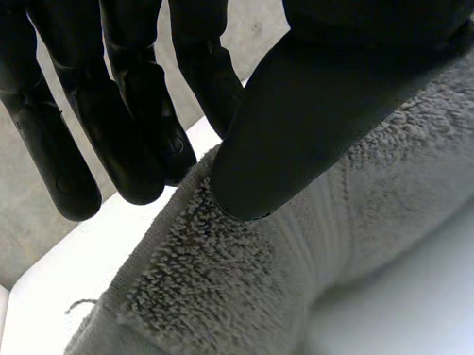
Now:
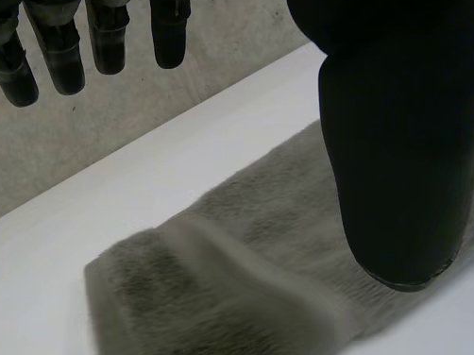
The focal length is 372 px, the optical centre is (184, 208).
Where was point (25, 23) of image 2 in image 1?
[53, 82]
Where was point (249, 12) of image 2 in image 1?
[232, 30]
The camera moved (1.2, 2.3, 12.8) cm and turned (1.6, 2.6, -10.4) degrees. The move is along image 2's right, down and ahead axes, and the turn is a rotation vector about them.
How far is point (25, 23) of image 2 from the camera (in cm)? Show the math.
In image 1: (53, 82)
Lens distortion: small
Corrected for the turn = (53, 82) rotated by (-1.6, -2.6, 10.4) degrees = (60, 68)
Disparity in y = 68 - 23 = 45 px
Pixels from centre = 68 - 208 = -140 px
Depth = (focal length * move down - pixels from centre * move ahead) / disparity = (372 * 2.3 - (-140) * 12.8) / 45 = (855.6 - (-1792)) / 45 = 2647.6 / 45 = 58.8 cm
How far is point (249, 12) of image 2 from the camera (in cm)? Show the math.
In image 1: (232, 30)
Lens distortion: small
Corrected for the turn = (232, 30) rotated by (-1.6, -2.6, 10.4) degrees = (244, 53)
Disparity in y = 53 - 12 = 41 px
Pixels from centre = 53 - 208 = -155 px
Depth = (focal length * move down - pixels from centre * move ahead) / disparity = (372 * 2.3 - (-155) * 12.8) / 41 = (855.6 - (-1984)) / 41 = 2839.6 / 41 = 69.3 cm
